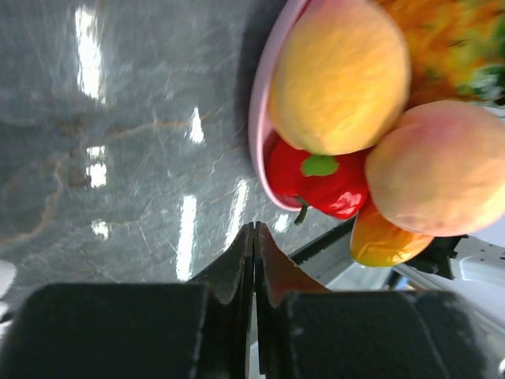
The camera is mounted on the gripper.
the pineapple distance from fingertips (mm): 150
left or right from the fingertips to the red pepper: right
the wrinkled yellow fruit located at 341,80 side relative to gripper (left/right): right
distance from fingertips to the round pink plate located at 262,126 (mm): 60
